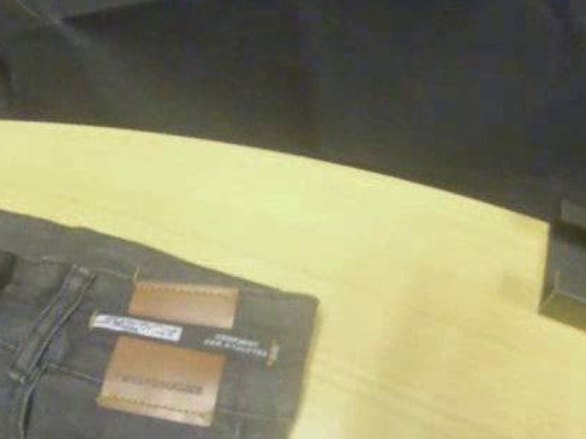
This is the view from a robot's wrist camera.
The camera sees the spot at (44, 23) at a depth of 21.4 inches.
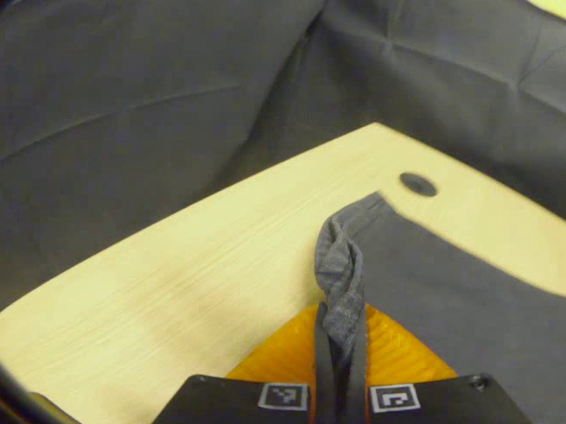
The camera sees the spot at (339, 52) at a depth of 31.8 inches.
